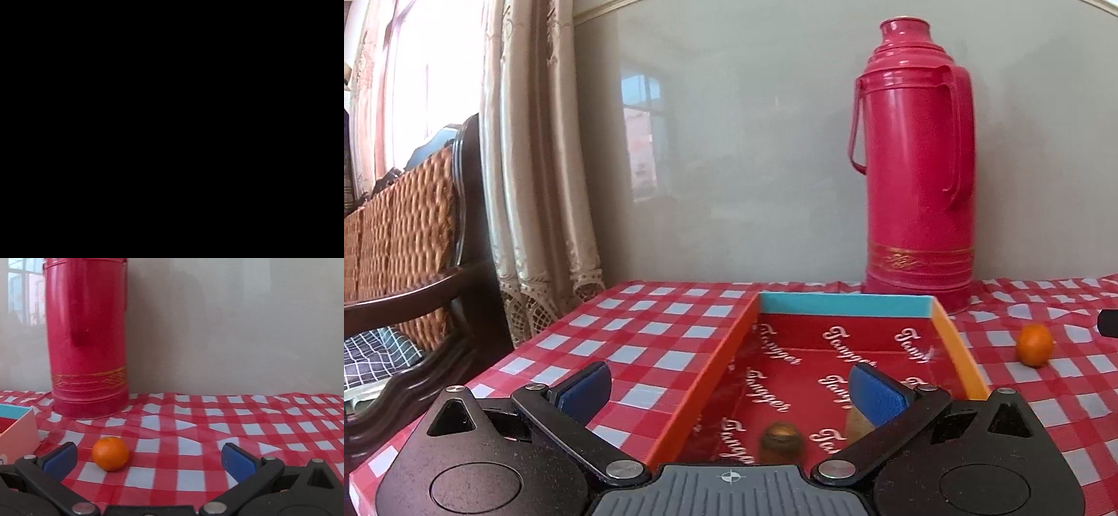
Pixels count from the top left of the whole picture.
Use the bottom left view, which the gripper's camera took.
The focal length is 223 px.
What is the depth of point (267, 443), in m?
0.28
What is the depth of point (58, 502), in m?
0.06
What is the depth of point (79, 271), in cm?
25.4
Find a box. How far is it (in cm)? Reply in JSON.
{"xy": [15, 437], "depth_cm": 22.3}
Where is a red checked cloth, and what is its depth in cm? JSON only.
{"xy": [275, 428], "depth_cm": 31.4}
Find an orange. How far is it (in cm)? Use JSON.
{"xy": [110, 453], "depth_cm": 23.3}
